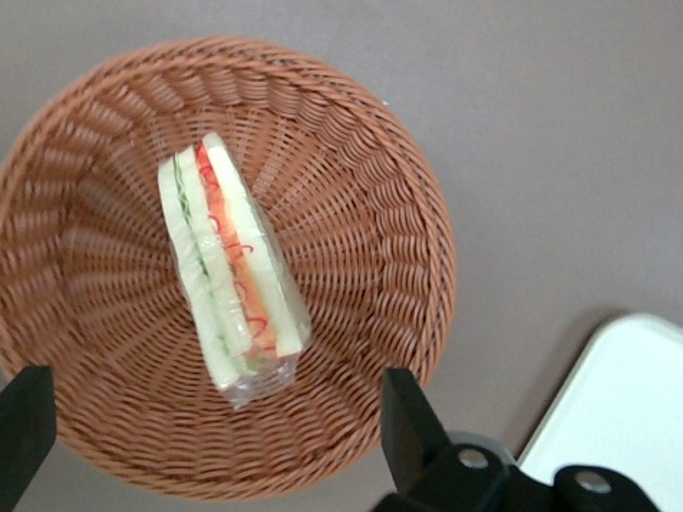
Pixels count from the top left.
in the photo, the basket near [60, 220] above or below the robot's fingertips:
above
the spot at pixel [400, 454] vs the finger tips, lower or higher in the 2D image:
lower
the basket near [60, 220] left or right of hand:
left
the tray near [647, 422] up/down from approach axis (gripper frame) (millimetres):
down by 151
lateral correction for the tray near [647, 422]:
right
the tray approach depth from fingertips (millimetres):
220
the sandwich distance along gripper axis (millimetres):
126
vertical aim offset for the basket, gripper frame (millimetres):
up by 3
